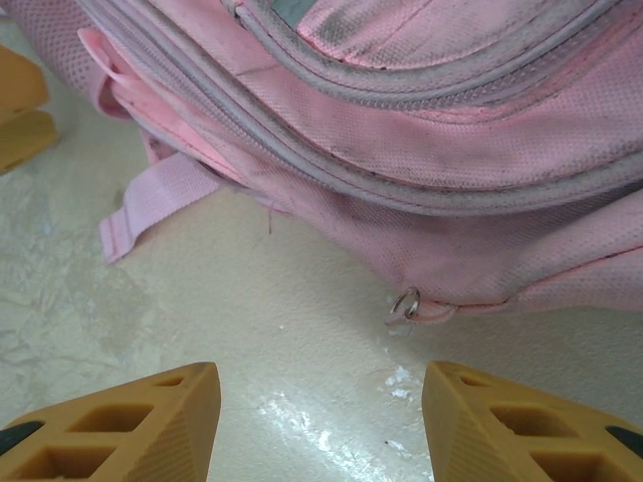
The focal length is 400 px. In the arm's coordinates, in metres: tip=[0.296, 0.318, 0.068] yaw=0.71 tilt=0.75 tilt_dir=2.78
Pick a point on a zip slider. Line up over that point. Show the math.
Zip slider: pixel (400, 310)
Spot straight below the gripper: (385, 356)
Error right in the image ≈ 0.007 m
Error up in the image ≈ 0.016 m
Image right, in the arm's axes = (cos(yaw), sin(yaw)) = (cos(0.71), sin(0.71)) = (0.758, 0.652)
Image up, in the arm's axes = (-sin(yaw), cos(yaw)) = (-0.652, 0.758)
Move = error right × image right + error up × image up = 0.007 × (0.758, 0.652) + 0.016 × (-0.652, 0.758) = (-0.005, 0.017) m
Goal = tip + move = (0.296, 0.318) + (-0.005, 0.017) = (0.291, 0.335) m
Distance to move = √((-0.005)² + 0.017²) = 0.018 m
Already lined up (within 0.02 m)? 0.018 < 0.02, so yes
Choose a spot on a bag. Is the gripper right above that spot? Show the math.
Bag: pixel (458, 186)
Spot straight below the gripper: (385, 356)
Error right in the image ≈ 0.033 m
Error up in the image ≈ 0.047 m
Image right, in the arm's axes = (cos(yaw), sin(yaw)) = (cos(0.71), sin(0.71)) = (0.758, 0.652)
Image up, in the arm's axes = (-sin(yaw), cos(yaw)) = (-0.652, 0.758)
Move = error right × image right + error up × image up = 0.033 × (0.758, 0.652) + 0.047 × (-0.652, 0.758) = (-0.006, 0.057) m
Goal = tip + move = (0.296, 0.318) + (-0.006, 0.057) = (0.290, 0.375) m
Distance to move = √((-0.006)² + 0.057²) = 0.057 m
Lined up (within 0.02 m)? 0.057 ≥ 0.02, so no
